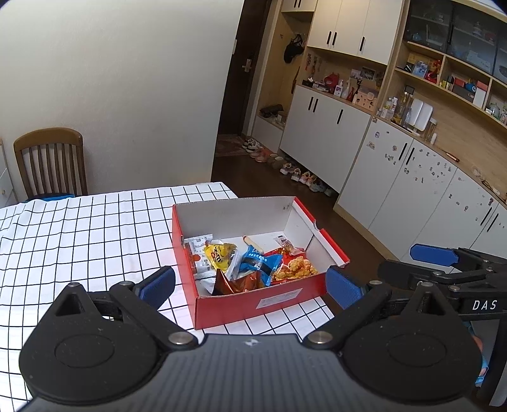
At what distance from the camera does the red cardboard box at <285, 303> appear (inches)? Maybe 15.3 inches.
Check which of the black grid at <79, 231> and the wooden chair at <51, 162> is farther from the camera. The wooden chair, I'd say.
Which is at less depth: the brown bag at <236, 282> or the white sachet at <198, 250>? It looks like the brown bag is nearer.
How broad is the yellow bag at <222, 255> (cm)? Close to 5.5 centimetres.
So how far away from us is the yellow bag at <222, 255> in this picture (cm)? About 40.1 centimetres.
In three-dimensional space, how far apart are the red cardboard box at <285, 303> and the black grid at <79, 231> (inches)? Around 18.1 inches, point to point.
